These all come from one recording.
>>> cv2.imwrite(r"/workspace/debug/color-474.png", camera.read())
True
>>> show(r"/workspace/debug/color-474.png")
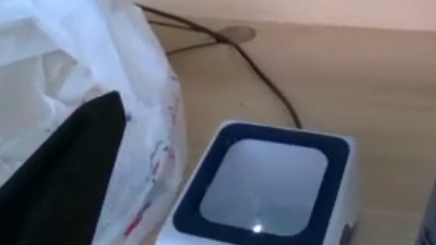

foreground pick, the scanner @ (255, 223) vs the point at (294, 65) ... scanner @ (255, 223)
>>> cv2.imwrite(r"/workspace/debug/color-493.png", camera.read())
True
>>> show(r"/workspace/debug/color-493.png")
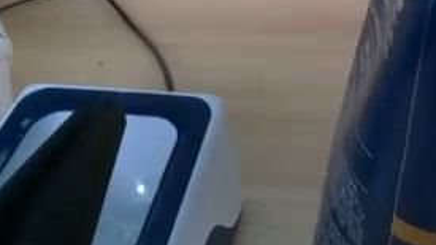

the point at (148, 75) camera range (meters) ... 0.368
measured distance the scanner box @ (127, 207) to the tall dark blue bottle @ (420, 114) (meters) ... 0.126
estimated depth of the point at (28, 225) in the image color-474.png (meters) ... 0.086
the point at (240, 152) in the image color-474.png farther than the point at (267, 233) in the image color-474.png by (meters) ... 0.051
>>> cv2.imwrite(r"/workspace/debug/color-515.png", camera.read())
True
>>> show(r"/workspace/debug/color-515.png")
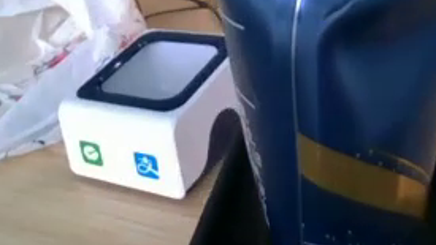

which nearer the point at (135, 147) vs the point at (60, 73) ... point at (135, 147)
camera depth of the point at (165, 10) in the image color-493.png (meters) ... 0.436
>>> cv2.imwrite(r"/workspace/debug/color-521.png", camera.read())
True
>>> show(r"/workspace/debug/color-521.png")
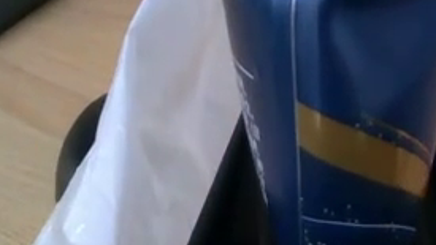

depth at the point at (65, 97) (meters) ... 0.309
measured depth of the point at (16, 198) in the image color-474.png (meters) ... 0.090
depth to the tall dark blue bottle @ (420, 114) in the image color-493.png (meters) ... 0.092
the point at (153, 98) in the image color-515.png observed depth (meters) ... 0.344
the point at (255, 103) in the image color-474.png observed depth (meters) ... 0.495
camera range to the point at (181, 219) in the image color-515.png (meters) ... 0.326
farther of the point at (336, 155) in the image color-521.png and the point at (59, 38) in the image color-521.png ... point at (59, 38) in the image color-521.png
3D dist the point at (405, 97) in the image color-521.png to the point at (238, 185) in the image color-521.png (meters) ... 0.042
